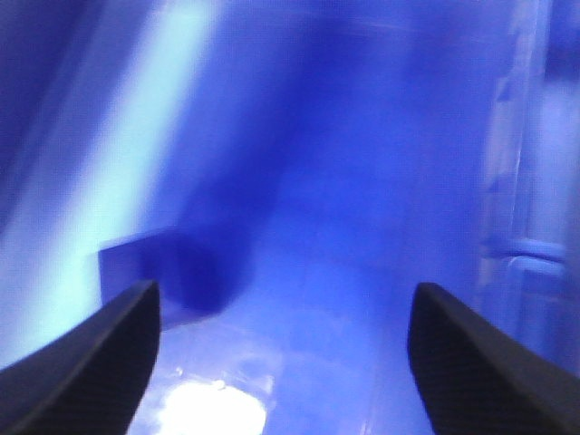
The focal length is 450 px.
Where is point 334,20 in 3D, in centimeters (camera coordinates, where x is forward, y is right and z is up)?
(35.5, 3.6, 14.4)

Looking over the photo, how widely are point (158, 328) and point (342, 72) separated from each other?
280 millimetres

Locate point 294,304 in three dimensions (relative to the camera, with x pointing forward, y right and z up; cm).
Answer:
(29.9, 0.4, -6.8)

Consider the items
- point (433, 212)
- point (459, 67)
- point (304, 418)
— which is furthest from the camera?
point (459, 67)

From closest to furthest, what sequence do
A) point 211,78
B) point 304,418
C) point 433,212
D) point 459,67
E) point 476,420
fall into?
point 476,420 → point 304,418 → point 433,212 → point 459,67 → point 211,78

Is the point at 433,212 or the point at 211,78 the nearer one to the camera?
the point at 433,212

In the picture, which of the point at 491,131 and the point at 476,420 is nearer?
the point at 476,420

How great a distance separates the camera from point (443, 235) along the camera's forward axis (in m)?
0.300

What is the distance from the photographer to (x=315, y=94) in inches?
13.72

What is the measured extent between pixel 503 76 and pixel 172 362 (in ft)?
1.013

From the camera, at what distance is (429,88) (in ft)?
1.094

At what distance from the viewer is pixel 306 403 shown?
10.92 inches

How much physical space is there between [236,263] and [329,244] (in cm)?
6.6

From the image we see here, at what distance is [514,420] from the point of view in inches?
2.69

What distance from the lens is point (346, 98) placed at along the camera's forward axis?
343 millimetres

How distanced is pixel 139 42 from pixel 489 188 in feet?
1.010

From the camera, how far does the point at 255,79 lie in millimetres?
361

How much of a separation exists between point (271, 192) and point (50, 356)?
25.5 centimetres

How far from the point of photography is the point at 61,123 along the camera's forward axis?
37.4cm

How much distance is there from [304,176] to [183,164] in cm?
9.6

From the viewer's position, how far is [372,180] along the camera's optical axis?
318mm

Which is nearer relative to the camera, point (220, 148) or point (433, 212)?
point (433, 212)

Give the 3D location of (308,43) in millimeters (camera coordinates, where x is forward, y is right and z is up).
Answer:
(363, 16, 129)
